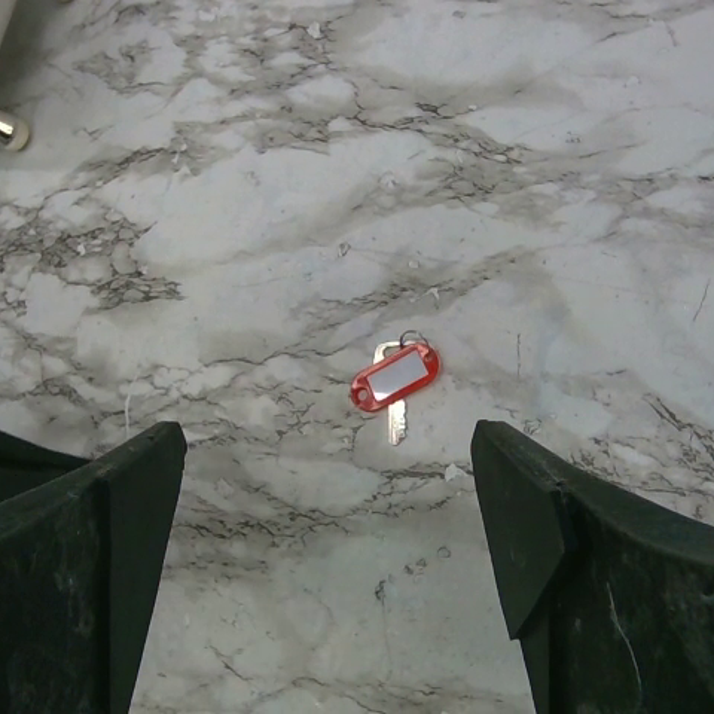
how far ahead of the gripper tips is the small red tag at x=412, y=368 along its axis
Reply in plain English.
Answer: The gripper's remaining advance to be level with the small red tag at x=412, y=368 is 10.2 cm.
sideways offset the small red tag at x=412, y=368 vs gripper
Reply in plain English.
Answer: The off-center distance of the small red tag at x=412, y=368 from the gripper centerline is 3.8 cm to the right.
